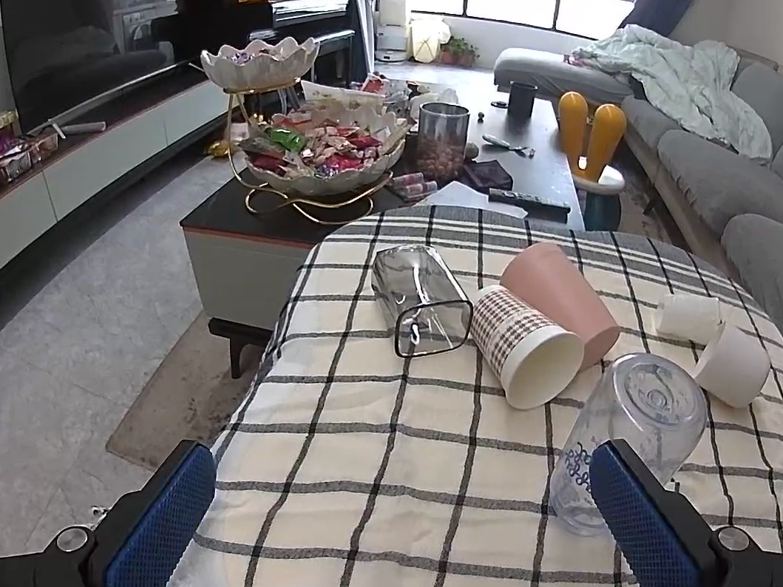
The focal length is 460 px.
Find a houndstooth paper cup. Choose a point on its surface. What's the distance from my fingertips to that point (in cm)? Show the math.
Where the fingertips would meet: pixel (401, 434), depth ~ 13.1 cm
Houndstooth paper cup: pixel (532, 355), depth ~ 31.3 cm
Ahead = object depth - fingertip depth = 31.3 - 13.1 = 18.2 cm
Right of the fingertips ~ 9.3 cm
Down from the fingertips ~ -0.7 cm
Straight-line distance = sqrt(ahead**2 + right**2 + down**2) = sqrt(18.2**2 + 9.3**2 + (-0.7)**2) = 20.5 cm
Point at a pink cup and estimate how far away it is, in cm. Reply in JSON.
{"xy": [540, 275], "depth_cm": 38.2}
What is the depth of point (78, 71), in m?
1.29
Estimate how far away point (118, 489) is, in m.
0.72
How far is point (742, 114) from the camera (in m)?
1.50
